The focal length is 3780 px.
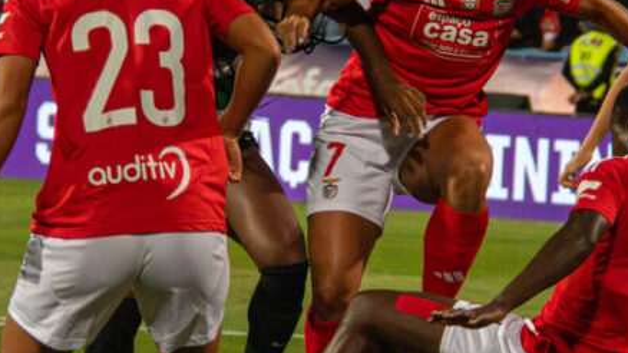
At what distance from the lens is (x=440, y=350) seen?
11496 mm

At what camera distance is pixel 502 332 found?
1140 cm

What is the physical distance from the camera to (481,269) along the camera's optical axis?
2898cm

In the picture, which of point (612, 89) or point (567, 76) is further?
point (567, 76)

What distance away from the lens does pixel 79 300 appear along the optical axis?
31.6ft

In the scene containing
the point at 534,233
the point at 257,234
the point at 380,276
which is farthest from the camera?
the point at 534,233

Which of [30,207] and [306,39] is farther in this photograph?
[30,207]

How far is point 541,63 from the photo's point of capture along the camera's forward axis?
39.5m

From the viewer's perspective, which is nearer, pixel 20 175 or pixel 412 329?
pixel 412 329

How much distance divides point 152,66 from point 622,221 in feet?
6.26

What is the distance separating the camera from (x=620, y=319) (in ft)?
36.3

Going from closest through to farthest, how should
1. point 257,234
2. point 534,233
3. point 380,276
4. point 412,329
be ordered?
point 412,329, point 257,234, point 380,276, point 534,233

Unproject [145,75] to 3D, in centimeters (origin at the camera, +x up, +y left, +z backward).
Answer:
(26, 43, -965)

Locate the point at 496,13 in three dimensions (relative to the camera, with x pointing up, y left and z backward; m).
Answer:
(0.62, -0.70, -14.49)

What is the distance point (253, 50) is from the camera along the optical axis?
32.9 feet

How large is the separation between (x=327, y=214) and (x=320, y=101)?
2182 centimetres

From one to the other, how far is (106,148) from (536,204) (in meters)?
26.3

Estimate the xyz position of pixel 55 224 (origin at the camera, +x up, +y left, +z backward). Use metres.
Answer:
(-0.12, 0.66, -9.67)

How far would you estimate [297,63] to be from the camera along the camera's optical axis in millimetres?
40797

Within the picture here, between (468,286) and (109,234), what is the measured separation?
17.5 m

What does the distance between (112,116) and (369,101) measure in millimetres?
5229

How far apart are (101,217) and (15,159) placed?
99.0ft

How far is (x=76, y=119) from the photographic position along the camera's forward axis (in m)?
9.62
